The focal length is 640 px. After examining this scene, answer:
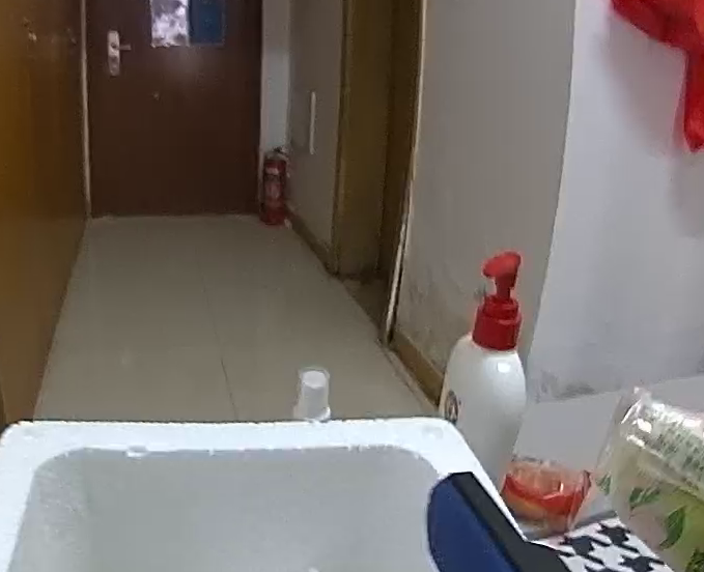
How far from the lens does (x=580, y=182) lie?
1426mm

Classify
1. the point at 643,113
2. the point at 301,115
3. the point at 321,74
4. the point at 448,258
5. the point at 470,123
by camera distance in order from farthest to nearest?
the point at 301,115 > the point at 321,74 > the point at 448,258 > the point at 470,123 > the point at 643,113

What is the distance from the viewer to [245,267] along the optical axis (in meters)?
3.04

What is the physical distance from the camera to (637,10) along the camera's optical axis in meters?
1.26

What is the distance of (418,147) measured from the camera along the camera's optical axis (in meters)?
2.12

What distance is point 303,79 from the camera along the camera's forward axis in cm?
338.1

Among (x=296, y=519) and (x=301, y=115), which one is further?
(x=301, y=115)

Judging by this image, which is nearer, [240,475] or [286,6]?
[240,475]

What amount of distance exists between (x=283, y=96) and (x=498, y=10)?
2333mm

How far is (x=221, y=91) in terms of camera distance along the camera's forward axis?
3593 millimetres

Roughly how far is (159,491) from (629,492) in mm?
168

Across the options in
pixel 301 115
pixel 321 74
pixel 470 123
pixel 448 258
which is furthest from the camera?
pixel 301 115

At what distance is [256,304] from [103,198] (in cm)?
153.4

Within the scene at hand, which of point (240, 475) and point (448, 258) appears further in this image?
point (448, 258)

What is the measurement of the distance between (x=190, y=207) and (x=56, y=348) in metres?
1.83

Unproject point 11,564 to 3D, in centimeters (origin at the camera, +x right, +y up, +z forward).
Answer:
(-9.6, -8.4, 15.5)

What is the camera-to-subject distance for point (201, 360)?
215.5cm

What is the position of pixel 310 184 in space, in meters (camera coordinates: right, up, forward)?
(-0.209, 0.528, 3.329)

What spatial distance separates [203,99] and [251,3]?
2.142ft

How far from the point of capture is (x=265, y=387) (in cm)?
204.3

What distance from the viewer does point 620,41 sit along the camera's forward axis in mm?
1332

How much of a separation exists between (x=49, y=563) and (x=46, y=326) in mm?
2039

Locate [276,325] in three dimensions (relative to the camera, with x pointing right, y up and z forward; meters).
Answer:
(-0.292, -0.155, 2.463)
